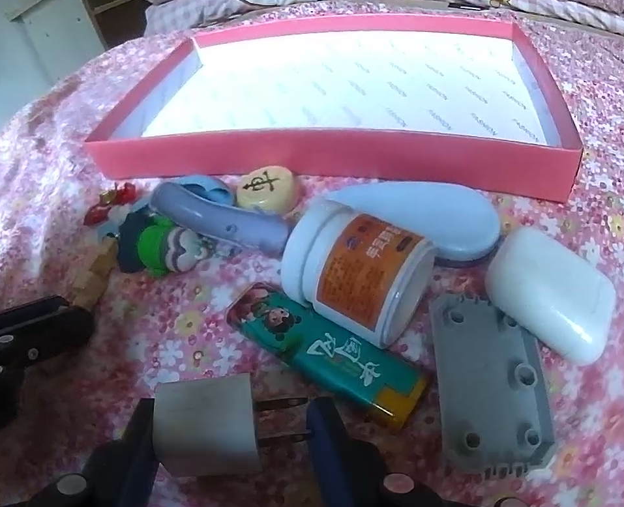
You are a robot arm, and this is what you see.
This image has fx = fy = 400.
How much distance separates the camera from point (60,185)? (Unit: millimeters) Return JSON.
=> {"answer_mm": 243}
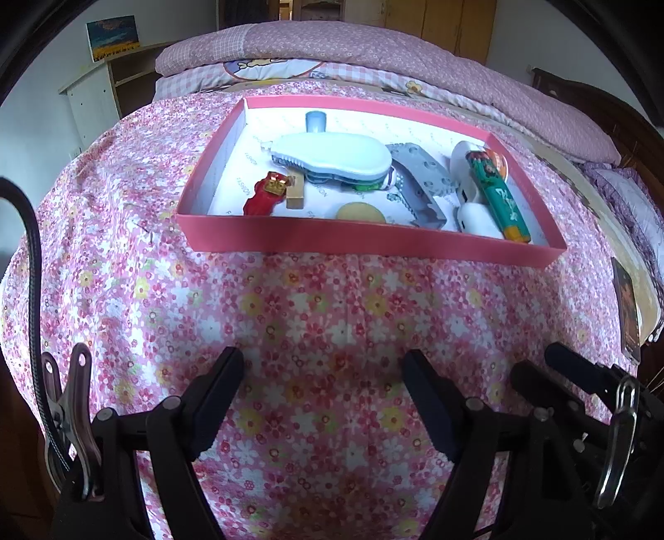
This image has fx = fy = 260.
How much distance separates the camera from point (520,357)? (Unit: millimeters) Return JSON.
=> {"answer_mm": 122}
